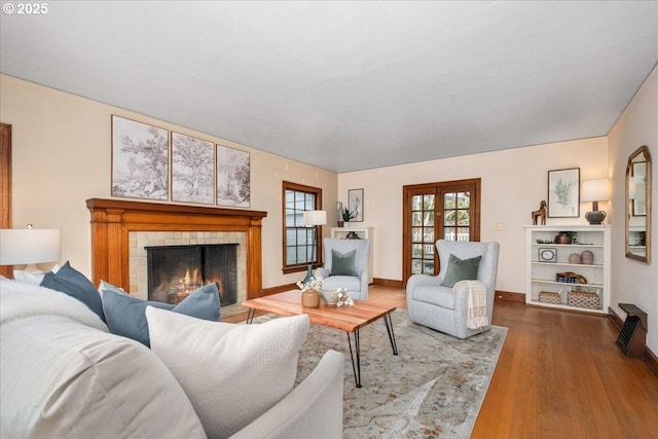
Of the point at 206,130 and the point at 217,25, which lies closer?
the point at 217,25

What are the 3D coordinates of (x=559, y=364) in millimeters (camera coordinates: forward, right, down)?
(2537, 1951, 1225)

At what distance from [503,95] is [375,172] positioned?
3.44 meters

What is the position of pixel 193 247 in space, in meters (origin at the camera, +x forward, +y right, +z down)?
(3.97, -1.79, 0.37)

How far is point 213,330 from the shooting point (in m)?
0.81

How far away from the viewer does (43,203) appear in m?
2.74

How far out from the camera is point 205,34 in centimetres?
200

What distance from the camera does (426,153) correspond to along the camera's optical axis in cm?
506

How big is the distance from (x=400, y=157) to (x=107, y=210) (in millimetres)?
4326

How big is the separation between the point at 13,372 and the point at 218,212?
12.3ft

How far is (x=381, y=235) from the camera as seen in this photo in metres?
6.16

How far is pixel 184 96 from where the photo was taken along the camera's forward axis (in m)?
2.93

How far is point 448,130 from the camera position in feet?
12.8

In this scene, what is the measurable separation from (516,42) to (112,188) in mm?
3883

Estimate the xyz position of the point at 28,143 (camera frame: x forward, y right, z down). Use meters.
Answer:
(2.65, -2.65, -0.67)

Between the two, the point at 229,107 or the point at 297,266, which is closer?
the point at 229,107

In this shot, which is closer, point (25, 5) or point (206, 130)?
point (25, 5)

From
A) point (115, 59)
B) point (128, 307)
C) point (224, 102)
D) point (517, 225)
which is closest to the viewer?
point (128, 307)

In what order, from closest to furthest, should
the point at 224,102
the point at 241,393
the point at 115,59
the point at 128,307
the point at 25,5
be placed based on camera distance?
1. the point at 241,393
2. the point at 128,307
3. the point at 25,5
4. the point at 115,59
5. the point at 224,102

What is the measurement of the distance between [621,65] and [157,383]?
3560mm

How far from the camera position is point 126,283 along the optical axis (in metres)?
3.21

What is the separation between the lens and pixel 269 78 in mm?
2574

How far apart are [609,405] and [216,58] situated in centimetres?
364
